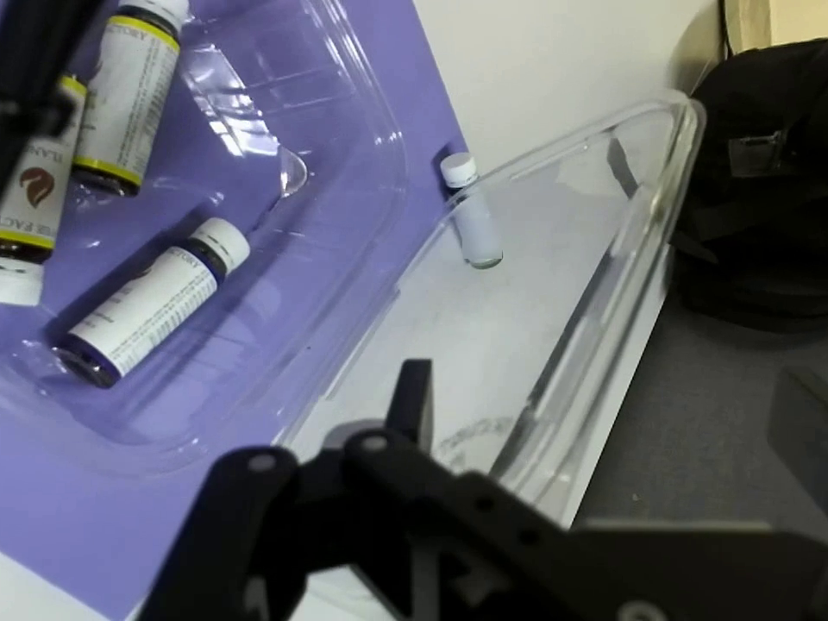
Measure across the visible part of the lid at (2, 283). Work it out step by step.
Actual size ≈ 1.4 cm
Opposite edges: (0, 303), (7, 258)
Apparent size = √((7 − 0)² + (303 − 258)²) = 46 px
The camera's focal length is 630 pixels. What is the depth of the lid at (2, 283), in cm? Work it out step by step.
Depth = focal length × actual size ÷ apparent size = 630 × 1.4 ÷ 46 = 19.2 cm
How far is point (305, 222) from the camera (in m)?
0.326
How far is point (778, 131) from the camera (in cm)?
69.5
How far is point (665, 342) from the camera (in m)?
0.788
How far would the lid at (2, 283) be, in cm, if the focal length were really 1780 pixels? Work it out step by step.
Depth = focal length × actual size ÷ apparent size = 1780 × 1.4 ÷ 46 = 54.2 cm
